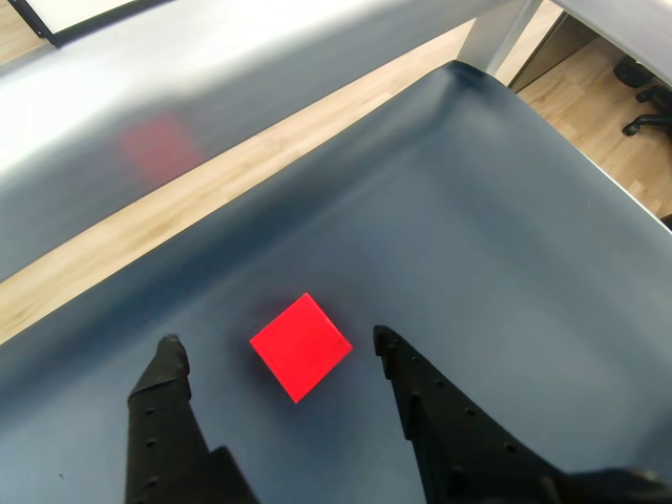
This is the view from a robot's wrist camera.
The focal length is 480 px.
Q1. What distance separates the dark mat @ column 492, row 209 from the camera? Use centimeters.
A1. Its depth is about 24.8 centimetres.

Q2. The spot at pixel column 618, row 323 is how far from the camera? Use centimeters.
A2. 21.7 centimetres or so.

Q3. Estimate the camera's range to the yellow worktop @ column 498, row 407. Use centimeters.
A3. I can't tell, because I don't see any yellow worktop.

